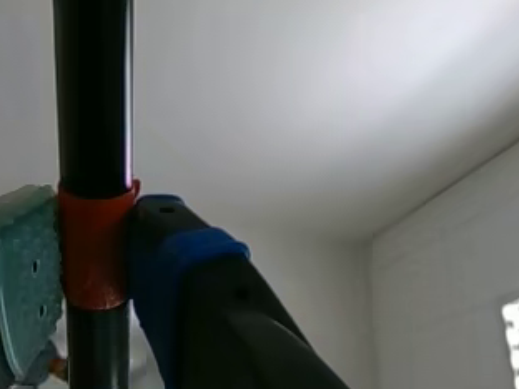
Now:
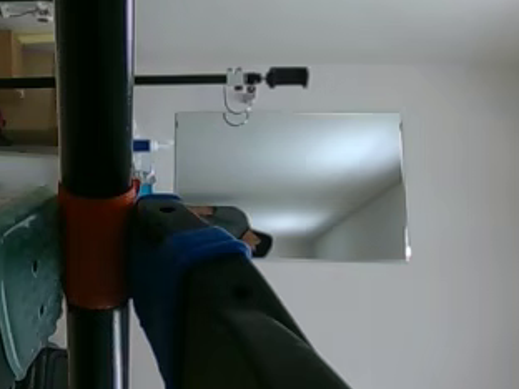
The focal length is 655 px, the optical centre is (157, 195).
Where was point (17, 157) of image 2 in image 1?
out of view
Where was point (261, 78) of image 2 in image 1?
hidden
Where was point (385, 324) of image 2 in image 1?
out of view
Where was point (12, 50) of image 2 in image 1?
out of view
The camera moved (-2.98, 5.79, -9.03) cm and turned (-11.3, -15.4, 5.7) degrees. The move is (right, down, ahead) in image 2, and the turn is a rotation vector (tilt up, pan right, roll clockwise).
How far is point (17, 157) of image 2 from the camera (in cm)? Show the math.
Match in image 1: out of view, so can't triangulate
Depth ≈ 249.5 cm
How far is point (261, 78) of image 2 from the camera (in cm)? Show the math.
Match in image 1: hidden, so can't triangulate
Depth ≈ 123.3 cm
